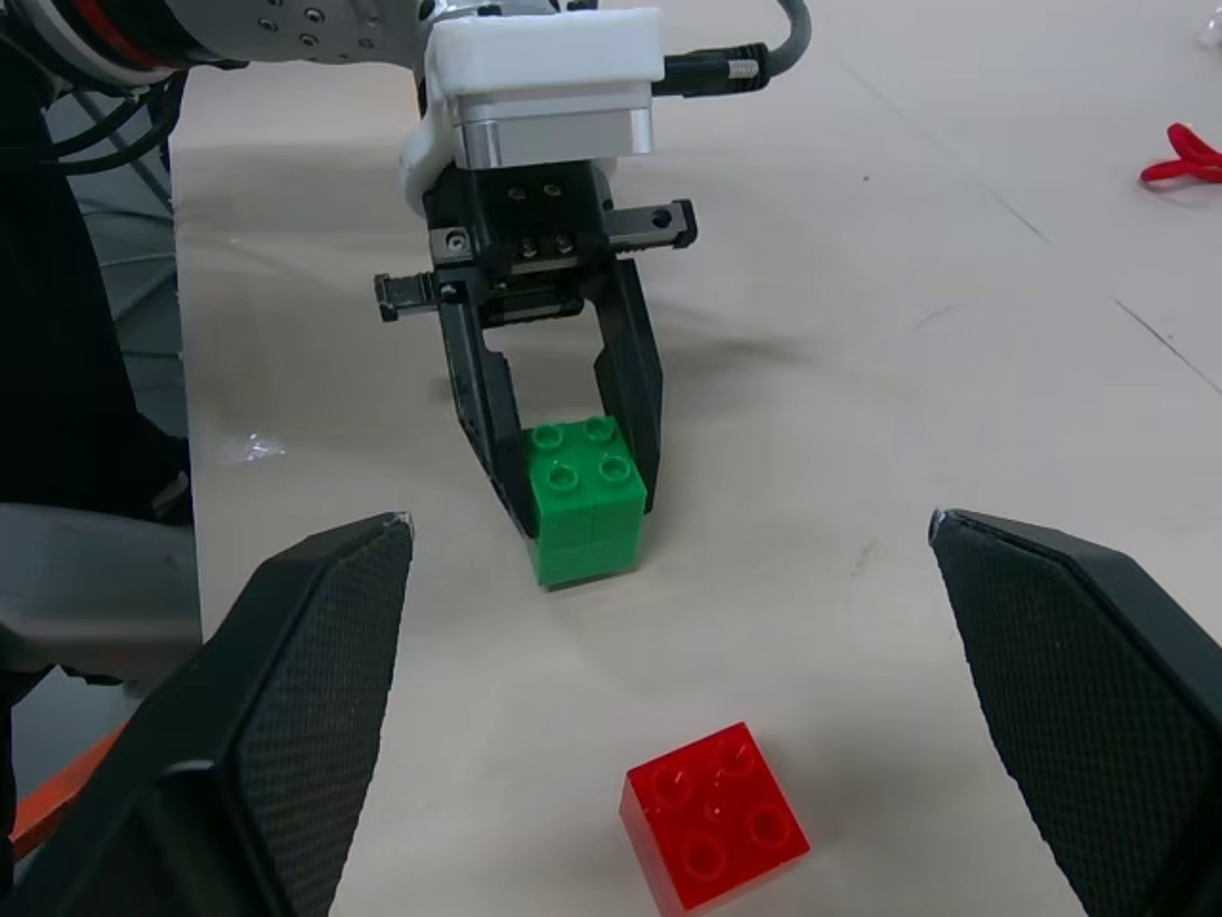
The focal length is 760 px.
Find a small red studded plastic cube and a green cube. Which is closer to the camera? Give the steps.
Small red studded plastic cube: at (711, 822), depth ~ 15.6 cm
Green cube: at (587, 486), depth ~ 19.9 cm
Comparison: 15.6 < 19.9
Answer: small red studded plastic cube
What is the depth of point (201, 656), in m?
0.064
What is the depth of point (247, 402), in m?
0.267
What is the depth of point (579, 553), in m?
0.210
